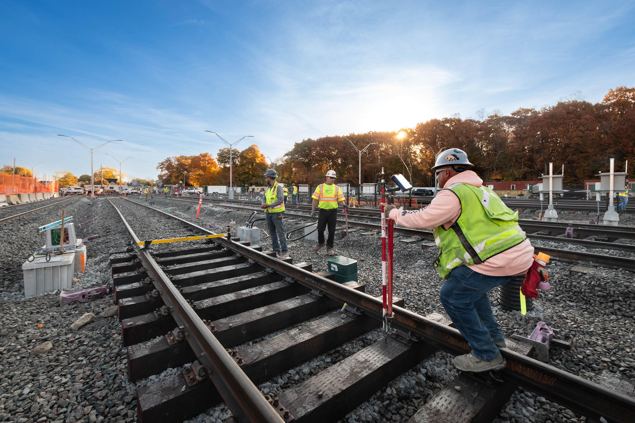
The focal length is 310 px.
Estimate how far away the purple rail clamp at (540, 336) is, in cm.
300.6
